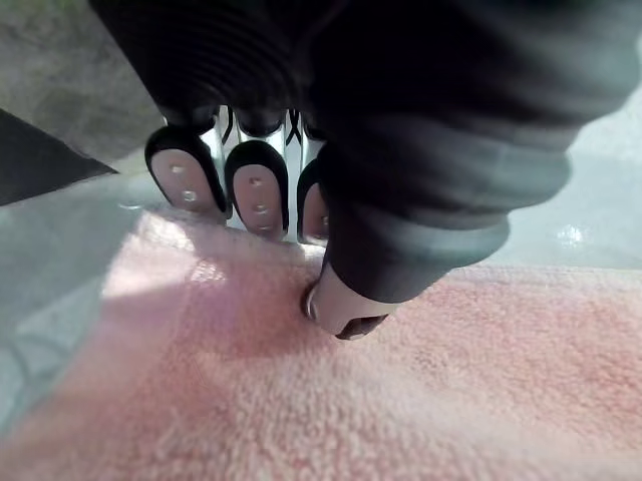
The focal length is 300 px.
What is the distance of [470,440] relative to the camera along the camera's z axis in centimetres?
10.9

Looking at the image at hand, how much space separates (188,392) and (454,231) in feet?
0.390

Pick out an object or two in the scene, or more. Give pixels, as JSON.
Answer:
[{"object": "pink cloth", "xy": [421, 392]}]

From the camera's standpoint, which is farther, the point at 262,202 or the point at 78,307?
the point at 78,307

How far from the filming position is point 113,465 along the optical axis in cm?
10.6

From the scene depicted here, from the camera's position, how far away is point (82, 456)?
0.352 feet

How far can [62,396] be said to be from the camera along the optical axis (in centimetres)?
12.9

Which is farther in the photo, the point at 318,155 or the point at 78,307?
the point at 78,307

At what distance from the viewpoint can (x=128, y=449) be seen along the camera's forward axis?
0.111m

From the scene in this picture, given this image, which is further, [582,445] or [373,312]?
[582,445]

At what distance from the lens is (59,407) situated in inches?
4.92

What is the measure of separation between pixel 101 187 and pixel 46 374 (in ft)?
0.345

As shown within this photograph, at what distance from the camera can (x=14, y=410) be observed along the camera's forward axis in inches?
5.59

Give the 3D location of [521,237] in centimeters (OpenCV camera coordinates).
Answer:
(8.3, -0.5, 13.1)

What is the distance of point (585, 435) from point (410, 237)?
0.111 m

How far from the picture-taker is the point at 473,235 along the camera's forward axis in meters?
0.064

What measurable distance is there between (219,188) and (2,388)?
0.158 meters

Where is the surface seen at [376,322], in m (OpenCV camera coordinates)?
(0.014, 0.021, 0.087)
